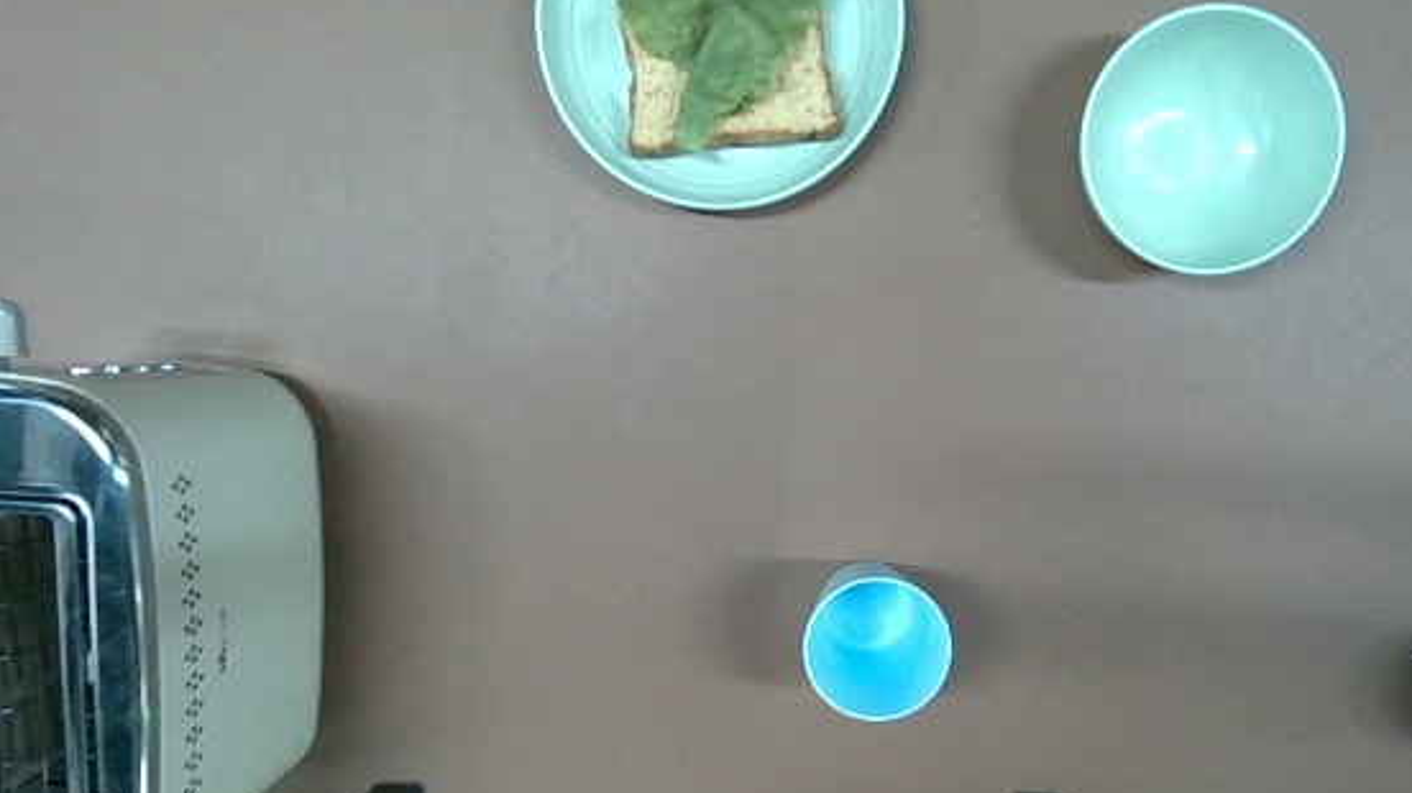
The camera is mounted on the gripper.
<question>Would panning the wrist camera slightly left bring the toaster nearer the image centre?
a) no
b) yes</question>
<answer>b</answer>
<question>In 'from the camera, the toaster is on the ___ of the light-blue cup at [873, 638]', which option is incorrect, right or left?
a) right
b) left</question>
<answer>a</answer>
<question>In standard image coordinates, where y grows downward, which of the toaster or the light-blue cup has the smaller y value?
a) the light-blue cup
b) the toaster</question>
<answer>b</answer>
